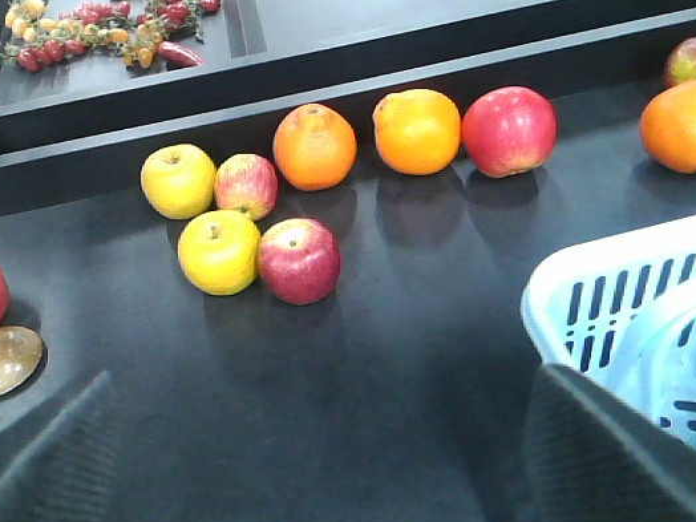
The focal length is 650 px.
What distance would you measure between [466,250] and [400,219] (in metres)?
0.08

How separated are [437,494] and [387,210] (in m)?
0.31

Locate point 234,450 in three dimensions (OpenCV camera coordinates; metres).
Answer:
(-0.091, 0.152, 0.529)

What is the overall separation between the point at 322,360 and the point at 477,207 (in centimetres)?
24.0

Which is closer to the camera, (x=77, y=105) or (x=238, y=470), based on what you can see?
(x=238, y=470)

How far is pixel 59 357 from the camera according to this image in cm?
61.0

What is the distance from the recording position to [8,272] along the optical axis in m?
0.69

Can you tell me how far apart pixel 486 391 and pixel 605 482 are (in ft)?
1.51

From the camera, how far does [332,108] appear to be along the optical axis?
29.32 inches

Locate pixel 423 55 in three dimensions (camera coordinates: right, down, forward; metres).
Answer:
(0.096, -0.264, 0.841)

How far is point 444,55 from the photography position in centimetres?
84.7

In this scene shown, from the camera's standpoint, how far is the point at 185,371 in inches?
23.08

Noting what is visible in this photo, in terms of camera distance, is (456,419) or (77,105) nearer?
(456,419)

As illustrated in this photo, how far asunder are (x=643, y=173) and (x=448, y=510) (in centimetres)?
41.8

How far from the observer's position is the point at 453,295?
0.62 meters

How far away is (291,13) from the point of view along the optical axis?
101.4 centimetres

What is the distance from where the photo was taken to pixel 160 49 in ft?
3.09

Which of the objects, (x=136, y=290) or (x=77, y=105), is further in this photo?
(x=77, y=105)

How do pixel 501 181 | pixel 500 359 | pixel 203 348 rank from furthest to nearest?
pixel 501 181, pixel 203 348, pixel 500 359

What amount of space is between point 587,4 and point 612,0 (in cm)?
3.3

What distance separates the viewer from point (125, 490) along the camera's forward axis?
0.51 m

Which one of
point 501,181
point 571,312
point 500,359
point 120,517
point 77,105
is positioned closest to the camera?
point 571,312

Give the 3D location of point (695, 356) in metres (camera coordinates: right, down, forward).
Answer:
(0.273, 0.075, 0.534)
